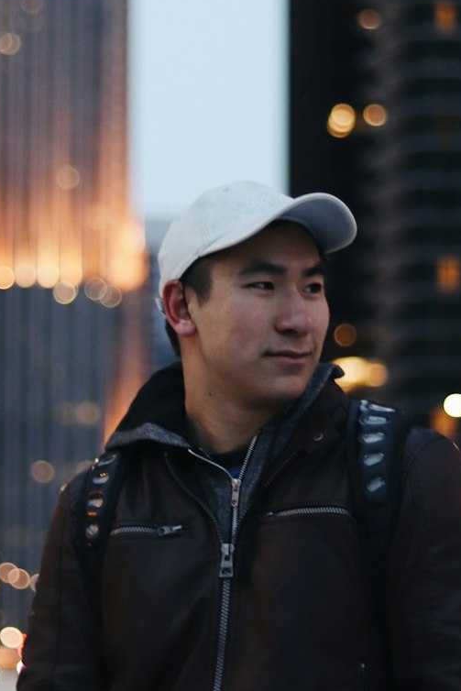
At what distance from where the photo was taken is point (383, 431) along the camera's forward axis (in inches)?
145

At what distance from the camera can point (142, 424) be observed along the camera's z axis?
388cm

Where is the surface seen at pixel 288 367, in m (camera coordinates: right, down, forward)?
(0.10, 0.04, 3.75)

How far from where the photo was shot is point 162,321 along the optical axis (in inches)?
165

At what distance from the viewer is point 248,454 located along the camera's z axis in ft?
12.3

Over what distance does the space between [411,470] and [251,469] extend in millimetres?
266

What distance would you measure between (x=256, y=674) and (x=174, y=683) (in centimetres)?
17

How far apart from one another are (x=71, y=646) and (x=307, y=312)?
694 millimetres

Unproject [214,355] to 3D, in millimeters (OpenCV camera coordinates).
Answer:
(-26, 16, 3793)

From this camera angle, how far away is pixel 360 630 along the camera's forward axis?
141 inches

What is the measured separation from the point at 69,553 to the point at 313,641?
0.53m

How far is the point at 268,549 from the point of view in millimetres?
3601

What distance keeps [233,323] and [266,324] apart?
0.06 meters

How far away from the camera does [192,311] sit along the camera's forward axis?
3884 millimetres

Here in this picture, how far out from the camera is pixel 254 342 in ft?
12.3

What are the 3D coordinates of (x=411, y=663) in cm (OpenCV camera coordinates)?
(28, 50, 357)

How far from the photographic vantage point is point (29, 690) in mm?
3864

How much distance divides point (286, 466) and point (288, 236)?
1.28 feet
